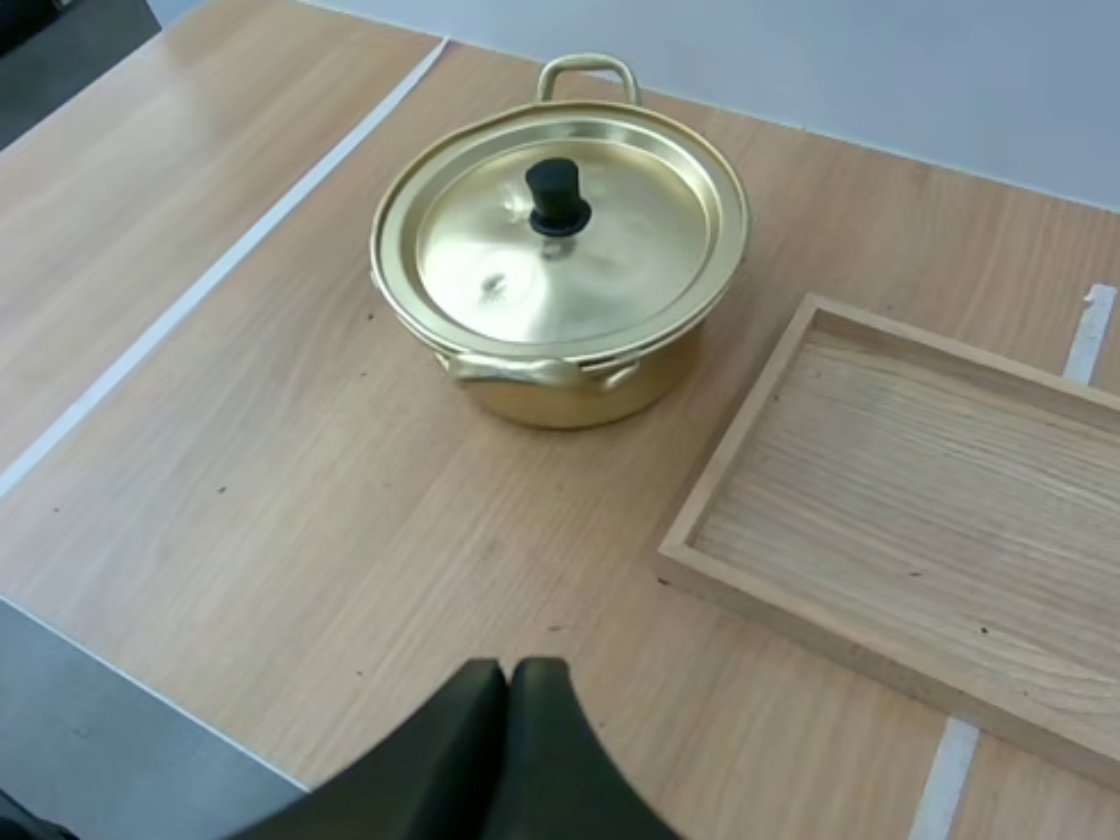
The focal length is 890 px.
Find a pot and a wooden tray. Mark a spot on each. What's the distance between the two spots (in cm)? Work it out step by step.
Pot: pixel (556, 246), depth ≈ 38.3 cm
Wooden tray: pixel (1093, 574), depth ≈ 35.3 cm
Difference in the image plane ≈ 25.9 cm
Depth difference = 38.3 − 35.3 = 3.0 cm
Total distance = √(difference in the image plane² + depth difference²) = √(25.9² + 3.0²) = 26.1 cm
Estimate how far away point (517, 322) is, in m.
0.368
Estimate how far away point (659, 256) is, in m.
0.383
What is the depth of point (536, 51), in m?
0.593
